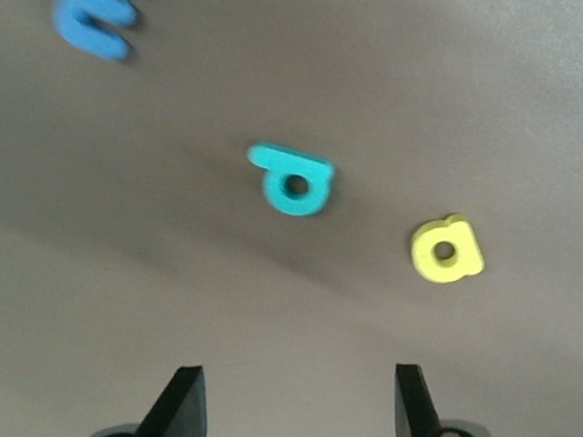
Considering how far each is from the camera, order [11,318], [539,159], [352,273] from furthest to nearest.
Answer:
[11,318]
[352,273]
[539,159]

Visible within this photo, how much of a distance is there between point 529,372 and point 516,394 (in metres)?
0.01

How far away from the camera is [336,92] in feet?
0.66

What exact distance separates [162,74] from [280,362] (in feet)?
0.45

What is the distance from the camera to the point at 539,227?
0.21 meters

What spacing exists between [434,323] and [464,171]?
0.07 meters

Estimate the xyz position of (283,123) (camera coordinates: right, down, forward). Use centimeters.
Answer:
(-0.3, -3.7, 21.0)

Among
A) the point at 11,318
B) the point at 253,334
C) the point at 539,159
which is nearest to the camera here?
the point at 539,159

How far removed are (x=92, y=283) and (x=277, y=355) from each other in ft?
0.30

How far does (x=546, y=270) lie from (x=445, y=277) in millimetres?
41

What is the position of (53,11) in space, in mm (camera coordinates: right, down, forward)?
(-91, -79, 209)

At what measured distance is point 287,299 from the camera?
0.788ft

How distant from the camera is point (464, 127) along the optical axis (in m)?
0.20

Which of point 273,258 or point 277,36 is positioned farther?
point 273,258

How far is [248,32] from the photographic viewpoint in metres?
0.20

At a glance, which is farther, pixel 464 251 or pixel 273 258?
pixel 273 258

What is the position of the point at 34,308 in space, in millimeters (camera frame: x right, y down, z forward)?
(-121, 42, 267)

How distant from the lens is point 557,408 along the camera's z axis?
23.7 centimetres

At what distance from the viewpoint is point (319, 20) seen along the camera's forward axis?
19.2 cm

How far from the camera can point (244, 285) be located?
24.2 cm

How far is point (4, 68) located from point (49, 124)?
27mm

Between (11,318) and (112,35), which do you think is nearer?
(112,35)

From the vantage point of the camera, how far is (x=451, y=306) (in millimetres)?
227
